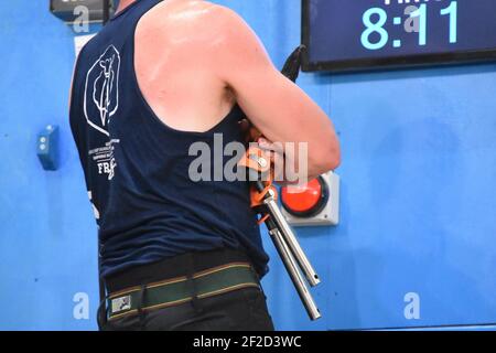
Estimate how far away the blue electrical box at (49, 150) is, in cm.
510.5
